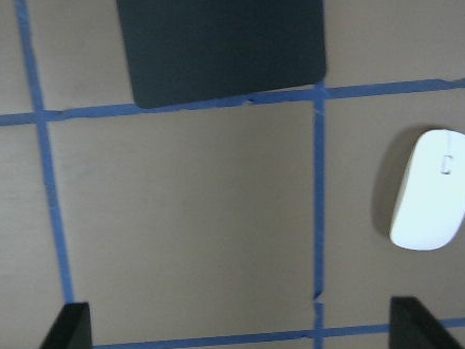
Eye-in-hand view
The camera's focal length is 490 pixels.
Fingertips to the white mouse at <434, 190>: how far? 31.7 centimeters
